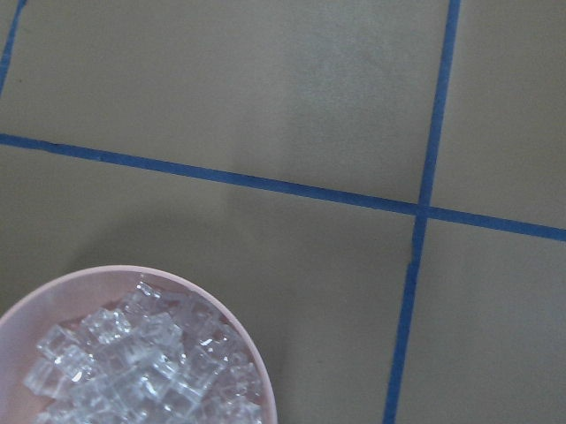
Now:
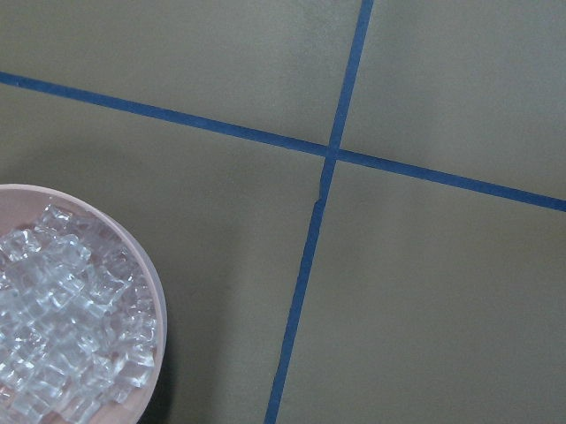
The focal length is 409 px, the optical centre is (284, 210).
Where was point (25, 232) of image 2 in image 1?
[116, 313]
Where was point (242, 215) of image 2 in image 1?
[331, 282]
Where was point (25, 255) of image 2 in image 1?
[116, 337]
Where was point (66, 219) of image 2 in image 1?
[157, 296]
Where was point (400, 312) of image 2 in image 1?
[513, 383]
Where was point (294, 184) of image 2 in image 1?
[385, 246]
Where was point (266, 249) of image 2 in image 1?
[359, 317]
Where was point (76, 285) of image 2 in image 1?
[170, 368]
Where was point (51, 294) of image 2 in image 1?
[145, 379]
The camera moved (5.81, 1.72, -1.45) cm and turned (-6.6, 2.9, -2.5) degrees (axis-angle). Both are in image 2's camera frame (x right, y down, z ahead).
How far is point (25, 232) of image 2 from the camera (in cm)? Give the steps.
Same point in image 1: (116, 313)
Lens distortion: small
With the camera's turn undone = (116, 313) rotated by (6.6, -2.9, 2.5) degrees = (92, 258)
Disparity in x = 92 - 25 = 67 px
Pixels from centre = 92 - 284 = -192 px
Depth = (focal length · move right - pixels from centre · move ahead) / disparity = (409 · 5.81 - (-192) · (-1.45)) / 67 = (2376.29 - 278.4) / 67 = 2097.89 / 67 = 31.3 cm
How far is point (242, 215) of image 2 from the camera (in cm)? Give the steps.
Same point in image 1: (331, 282)
Lens distortion: small
With the camera's turn undone = (331, 282) rotated by (6.6, -2.9, 2.5) degrees = (308, 235)
Disparity in x = 308 - 242 = 66 px
Pixels from centre = 308 - 284 = 24 px
Depth = (focal length · move right - pixels from centre · move ahead) / disparity = (409 · 5.81 - 24 · (-1.45)) / 66 = (2376.29 - (-34.8)) / 66 = 2411.09 / 66 = 36.5 cm
